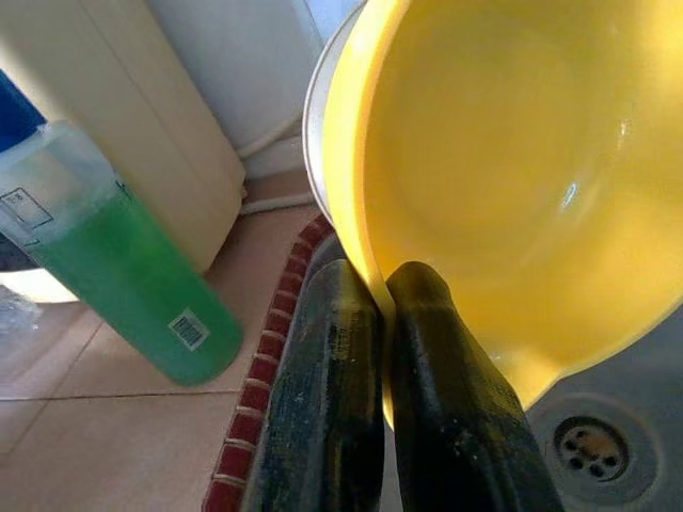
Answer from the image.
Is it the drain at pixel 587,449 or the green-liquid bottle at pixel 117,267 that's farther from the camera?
the drain

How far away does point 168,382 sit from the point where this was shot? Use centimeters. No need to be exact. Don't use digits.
thirty centimetres

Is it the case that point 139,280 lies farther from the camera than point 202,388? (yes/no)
no

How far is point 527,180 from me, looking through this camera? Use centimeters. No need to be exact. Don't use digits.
fourteen centimetres

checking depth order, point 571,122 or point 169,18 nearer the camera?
point 571,122

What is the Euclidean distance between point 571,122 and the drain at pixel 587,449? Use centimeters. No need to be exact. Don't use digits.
twenty-nine centimetres

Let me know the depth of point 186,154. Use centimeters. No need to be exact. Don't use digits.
thirty-four centimetres

